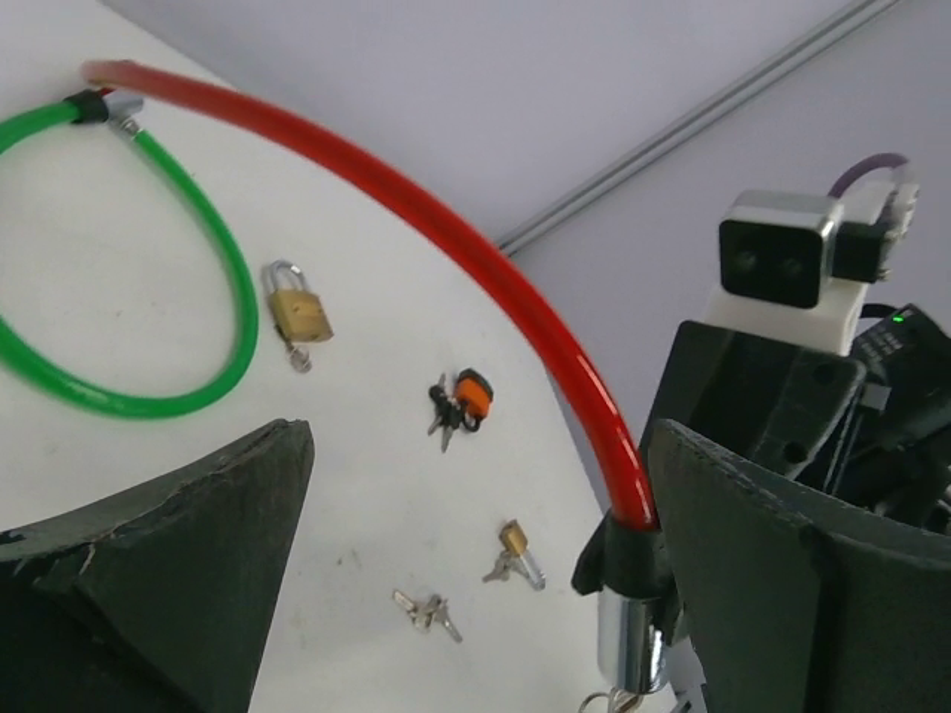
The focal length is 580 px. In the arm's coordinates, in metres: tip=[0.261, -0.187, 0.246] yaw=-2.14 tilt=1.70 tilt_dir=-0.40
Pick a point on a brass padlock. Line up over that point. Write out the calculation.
Brass padlock: pixel (299, 312)
Spot straight below the gripper: (39, 671)
Error right in the picture ≈ 0.027 m
Error up in the picture ≈ 0.279 m
Picture right, in the arm's axes = (cos(yaw), sin(yaw)) = (cos(-2.14), sin(-2.14)) = (-0.539, -0.842)
Picture up, in the arm's axes = (-sin(yaw), cos(yaw)) = (0.842, -0.539)
Move = error right · picture right + error up · picture up = 0.027 · (-0.539, -0.842) + 0.279 · (0.842, -0.539) = (0.220, -0.173) m
Target = tip + move = (0.261, -0.187) + (0.220, -0.173) = (0.481, -0.360) m
Distance to move = √(0.220² + (-0.173)²) = 0.280 m
Lined up before the move (within 0.02 m)? 0.280 ≥ 0.02, so no
